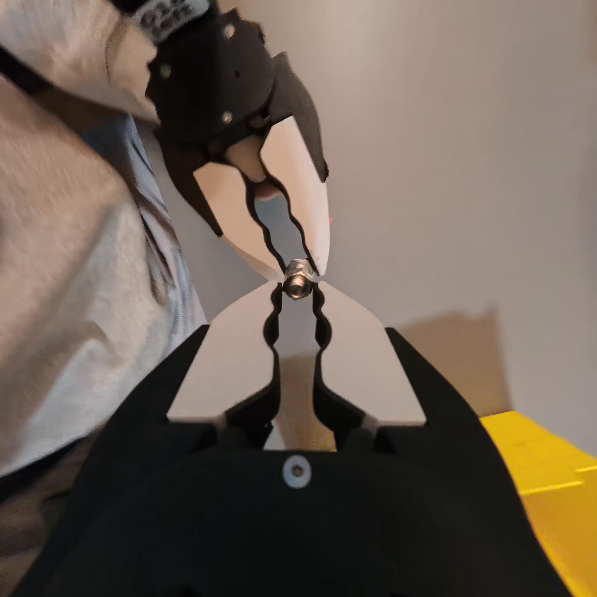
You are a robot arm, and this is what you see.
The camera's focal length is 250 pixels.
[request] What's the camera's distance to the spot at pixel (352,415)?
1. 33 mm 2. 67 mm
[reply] 2
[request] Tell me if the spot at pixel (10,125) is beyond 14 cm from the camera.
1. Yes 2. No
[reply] 1
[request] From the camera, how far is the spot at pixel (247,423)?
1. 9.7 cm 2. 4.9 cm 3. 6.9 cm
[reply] 3
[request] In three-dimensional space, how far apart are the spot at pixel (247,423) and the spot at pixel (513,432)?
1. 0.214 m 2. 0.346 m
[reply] 2
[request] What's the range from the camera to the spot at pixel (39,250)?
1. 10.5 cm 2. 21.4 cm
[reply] 2
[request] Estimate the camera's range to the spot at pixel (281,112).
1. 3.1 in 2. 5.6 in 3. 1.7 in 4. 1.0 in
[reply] 2
